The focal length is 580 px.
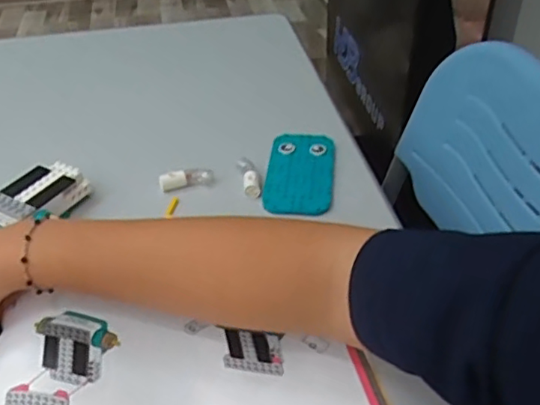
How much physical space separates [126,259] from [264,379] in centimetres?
12.4

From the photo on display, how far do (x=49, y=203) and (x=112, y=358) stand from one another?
191 millimetres

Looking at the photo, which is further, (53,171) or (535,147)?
(535,147)

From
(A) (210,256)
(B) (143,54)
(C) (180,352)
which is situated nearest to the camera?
(A) (210,256)

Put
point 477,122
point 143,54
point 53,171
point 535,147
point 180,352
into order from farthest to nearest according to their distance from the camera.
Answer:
1. point 143,54
2. point 477,122
3. point 535,147
4. point 53,171
5. point 180,352

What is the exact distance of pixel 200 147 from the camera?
85.4cm

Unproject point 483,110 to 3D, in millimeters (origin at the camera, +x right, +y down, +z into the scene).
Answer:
(254, -109, 699)

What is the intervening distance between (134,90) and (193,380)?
560 millimetres

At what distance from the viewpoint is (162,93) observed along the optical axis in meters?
0.837

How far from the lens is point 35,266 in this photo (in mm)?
363

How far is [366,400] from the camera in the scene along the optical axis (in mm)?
371

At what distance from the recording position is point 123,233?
364 millimetres

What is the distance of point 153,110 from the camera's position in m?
0.847

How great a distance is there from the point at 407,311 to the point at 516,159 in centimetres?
40.6

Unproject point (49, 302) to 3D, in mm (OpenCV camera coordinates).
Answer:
(-157, 71, 411)

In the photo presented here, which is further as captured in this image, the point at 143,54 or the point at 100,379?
the point at 143,54

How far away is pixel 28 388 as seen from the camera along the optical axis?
35.4cm

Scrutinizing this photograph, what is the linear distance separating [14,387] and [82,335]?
0.173ft

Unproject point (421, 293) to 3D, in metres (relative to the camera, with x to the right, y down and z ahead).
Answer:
(0.082, 0.050, 0.312)

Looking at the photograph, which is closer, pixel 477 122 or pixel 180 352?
pixel 180 352

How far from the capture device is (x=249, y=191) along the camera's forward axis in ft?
1.795

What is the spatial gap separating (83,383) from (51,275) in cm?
7.1

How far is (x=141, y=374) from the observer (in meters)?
0.381
